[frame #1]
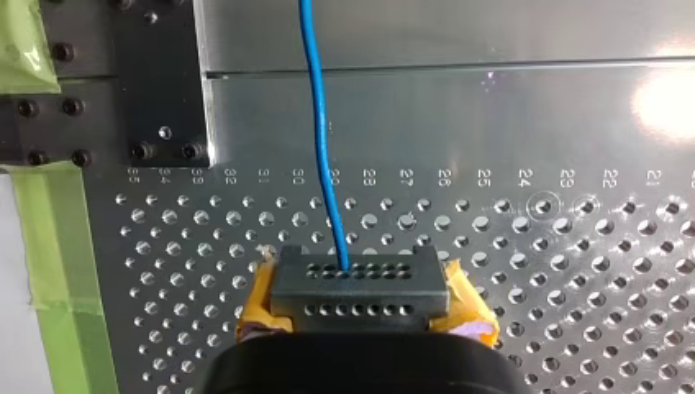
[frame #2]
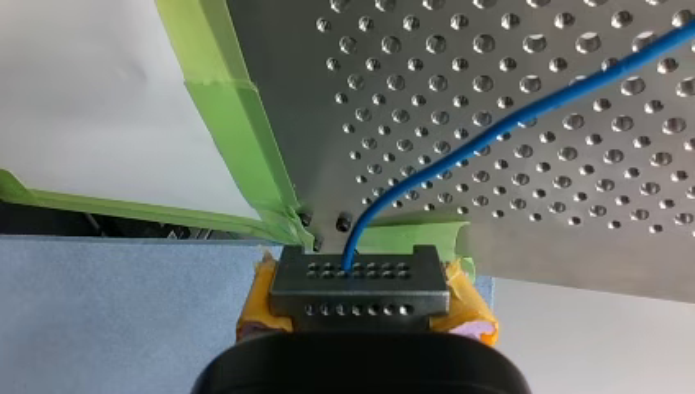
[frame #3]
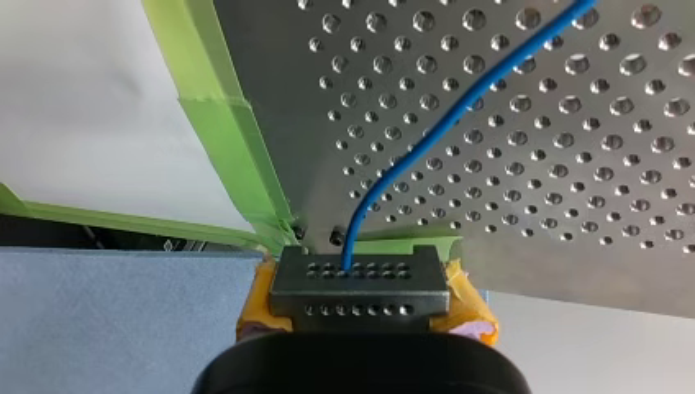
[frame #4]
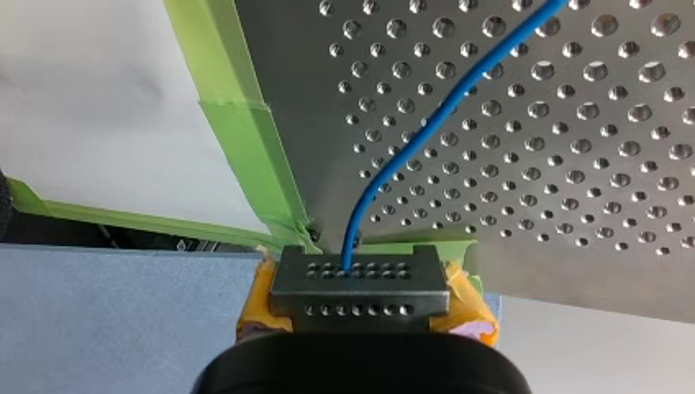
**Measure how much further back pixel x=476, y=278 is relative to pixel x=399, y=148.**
6.7 centimetres

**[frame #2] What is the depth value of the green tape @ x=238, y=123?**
29.6 centimetres

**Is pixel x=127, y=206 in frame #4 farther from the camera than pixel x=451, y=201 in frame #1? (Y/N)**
Y

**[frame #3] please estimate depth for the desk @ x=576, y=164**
24.2 centimetres

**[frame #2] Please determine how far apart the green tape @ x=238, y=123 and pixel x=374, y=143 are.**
8.4 centimetres

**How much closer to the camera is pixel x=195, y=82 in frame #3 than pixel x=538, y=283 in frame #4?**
5.6 centimetres

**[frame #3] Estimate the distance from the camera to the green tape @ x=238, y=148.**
30.2 centimetres

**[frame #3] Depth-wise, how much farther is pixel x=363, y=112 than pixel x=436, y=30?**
4.5 centimetres

